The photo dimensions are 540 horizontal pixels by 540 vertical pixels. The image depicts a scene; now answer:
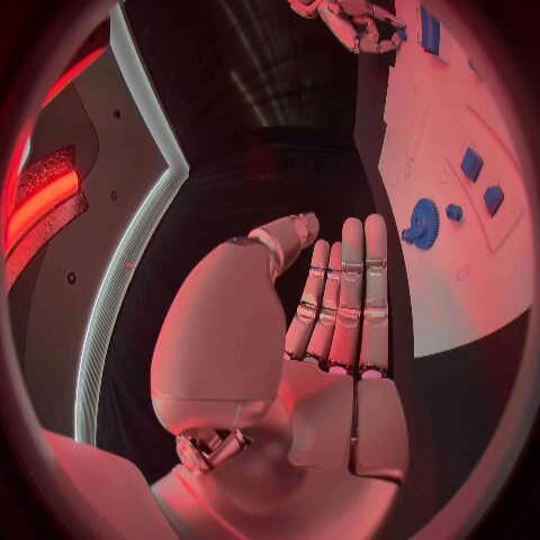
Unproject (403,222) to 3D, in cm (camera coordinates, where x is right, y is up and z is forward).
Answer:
(25.8, 7.5, 22.9)

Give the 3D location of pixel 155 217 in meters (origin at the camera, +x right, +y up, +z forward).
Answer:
(-1.215, 0.437, 1.283)

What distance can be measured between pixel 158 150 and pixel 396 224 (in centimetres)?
234.4

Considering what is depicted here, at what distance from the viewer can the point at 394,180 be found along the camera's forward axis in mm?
250

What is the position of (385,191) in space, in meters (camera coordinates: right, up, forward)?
(0.296, 0.164, 0.315)

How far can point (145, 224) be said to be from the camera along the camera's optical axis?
47.12 inches

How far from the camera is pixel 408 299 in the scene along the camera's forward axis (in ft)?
0.698

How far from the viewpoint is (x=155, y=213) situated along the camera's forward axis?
1293 mm

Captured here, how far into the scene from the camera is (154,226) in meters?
1.256

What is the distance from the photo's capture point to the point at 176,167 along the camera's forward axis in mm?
1600

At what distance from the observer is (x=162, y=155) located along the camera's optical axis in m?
1.437

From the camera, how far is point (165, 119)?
1.363 meters

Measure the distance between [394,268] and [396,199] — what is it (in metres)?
0.124

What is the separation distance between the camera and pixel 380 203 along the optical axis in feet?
1.176
